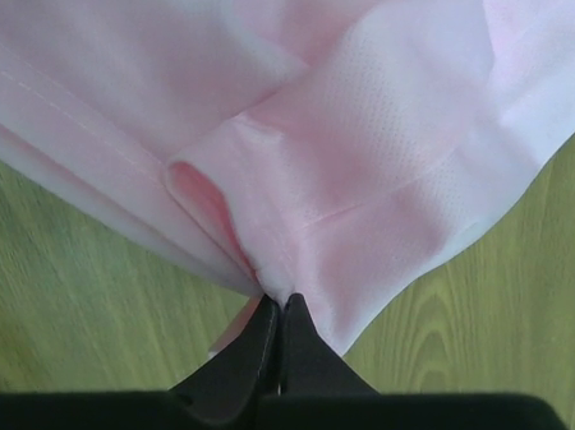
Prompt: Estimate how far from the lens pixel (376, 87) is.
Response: about 14.4 centimeters

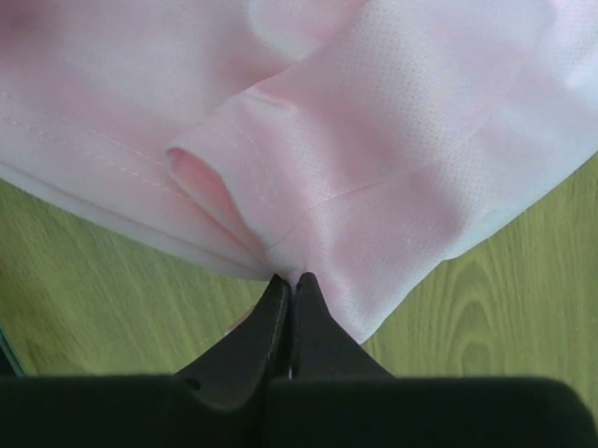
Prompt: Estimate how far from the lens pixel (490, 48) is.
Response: about 14.7 centimeters

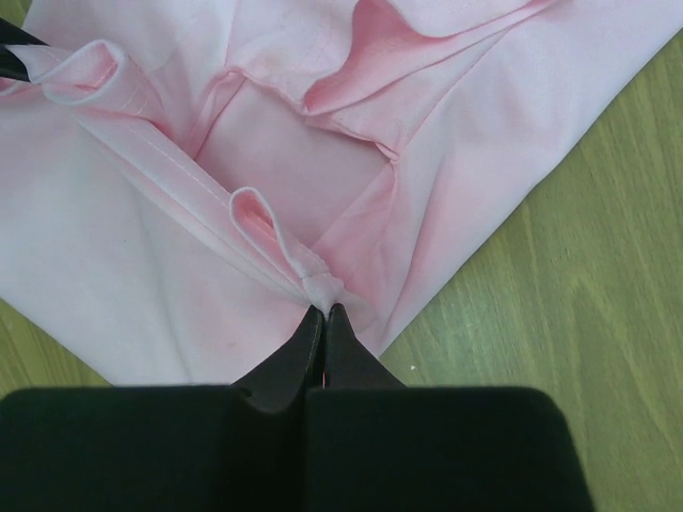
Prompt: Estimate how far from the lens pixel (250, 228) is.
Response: about 14.8 centimeters

